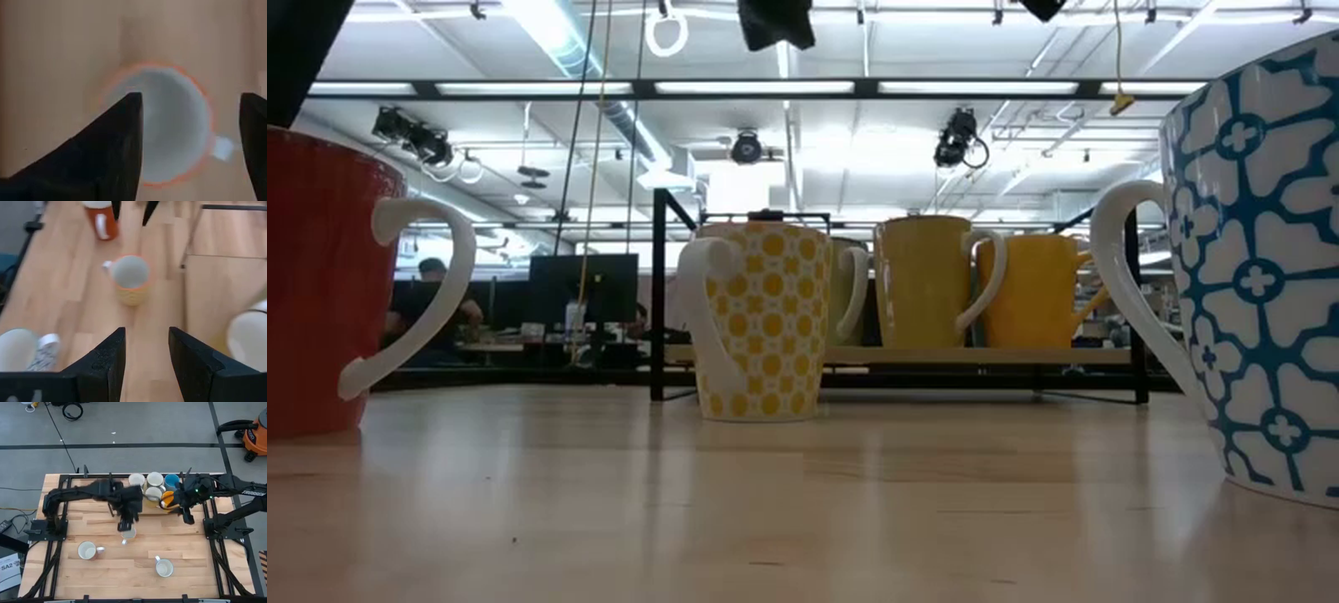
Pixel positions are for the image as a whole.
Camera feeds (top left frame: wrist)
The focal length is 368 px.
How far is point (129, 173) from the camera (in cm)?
8.3
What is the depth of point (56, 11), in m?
0.35
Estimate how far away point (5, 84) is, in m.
0.34
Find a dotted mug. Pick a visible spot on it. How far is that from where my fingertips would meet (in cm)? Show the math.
Where the fingertips would meet: pixel (197, 113), depth ≈ 11.0 cm
Dotted mug: pixel (156, 124), depth ≈ 29.8 cm
Ahead = object depth − fingertip depth = 29.8 − 11.0 = 18.8 cm
Right of the fingertips ≈ -1.6 cm
Down from the fingertips ≈ 4.2 cm
Distance = √(ahead² + right² + down²) = √(18.8² + (-1.6)² + 4.2²) = 19.3 cm
